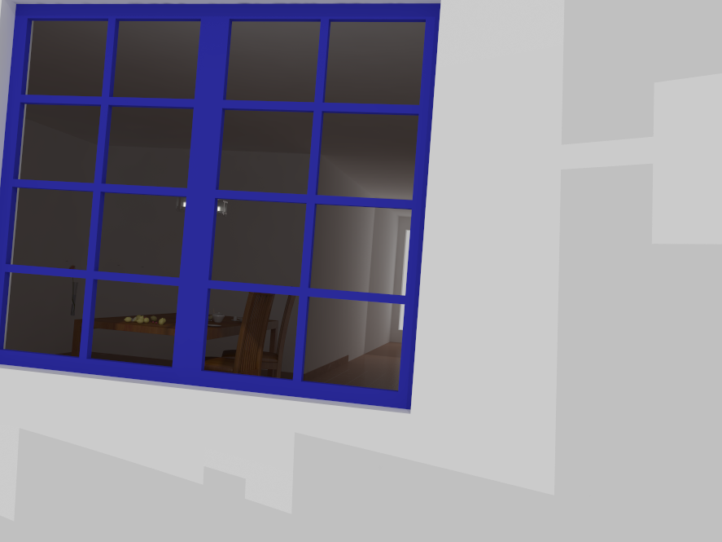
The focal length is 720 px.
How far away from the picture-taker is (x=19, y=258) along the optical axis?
7.14 m

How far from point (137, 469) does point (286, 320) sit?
124 inches

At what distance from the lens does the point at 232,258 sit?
8.04 meters

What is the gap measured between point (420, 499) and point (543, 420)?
49 centimetres

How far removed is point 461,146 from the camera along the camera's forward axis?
7.98 ft

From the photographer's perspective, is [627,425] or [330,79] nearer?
[627,425]

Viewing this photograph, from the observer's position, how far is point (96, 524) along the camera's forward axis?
2.63 metres

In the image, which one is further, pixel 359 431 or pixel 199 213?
pixel 199 213

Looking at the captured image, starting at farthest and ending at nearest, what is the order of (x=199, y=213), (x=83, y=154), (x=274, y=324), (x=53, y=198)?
1. (x=83, y=154)
2. (x=53, y=198)
3. (x=274, y=324)
4. (x=199, y=213)

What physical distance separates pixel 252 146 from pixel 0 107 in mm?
4943

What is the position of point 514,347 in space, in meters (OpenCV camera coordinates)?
(0.50, 0.25, 2.38)

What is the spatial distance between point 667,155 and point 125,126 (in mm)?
5934

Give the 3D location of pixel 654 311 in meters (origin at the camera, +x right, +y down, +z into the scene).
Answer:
(0.93, 0.13, 2.31)

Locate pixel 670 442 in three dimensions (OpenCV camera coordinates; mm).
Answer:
(972, 537, 2290)

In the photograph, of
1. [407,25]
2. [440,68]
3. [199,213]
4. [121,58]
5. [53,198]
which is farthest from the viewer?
[53,198]

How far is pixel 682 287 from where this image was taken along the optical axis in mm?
2295

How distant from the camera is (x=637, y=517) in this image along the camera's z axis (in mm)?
2300

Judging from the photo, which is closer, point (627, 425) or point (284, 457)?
point (627, 425)

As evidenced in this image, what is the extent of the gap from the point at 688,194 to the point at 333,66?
2806 millimetres

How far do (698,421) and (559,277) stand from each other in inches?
24.1

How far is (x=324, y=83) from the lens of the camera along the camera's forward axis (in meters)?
2.62

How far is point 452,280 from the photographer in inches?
95.5

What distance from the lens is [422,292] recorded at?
2443mm
